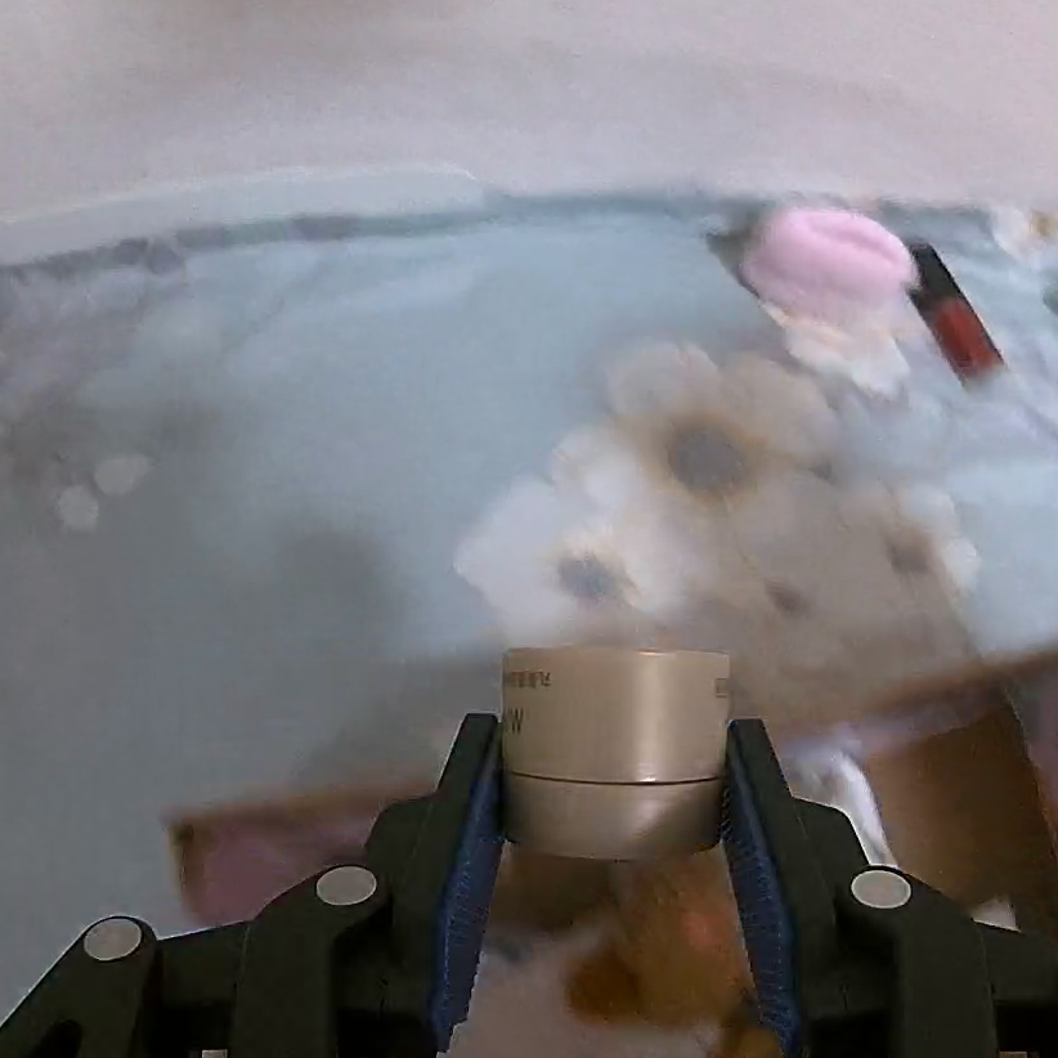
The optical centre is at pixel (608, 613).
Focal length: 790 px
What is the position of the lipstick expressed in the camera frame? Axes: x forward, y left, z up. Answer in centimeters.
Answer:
(39.6, -19.4, 14.9)
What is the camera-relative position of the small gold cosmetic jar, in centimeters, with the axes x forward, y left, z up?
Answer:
(10.4, -0.1, -2.2)
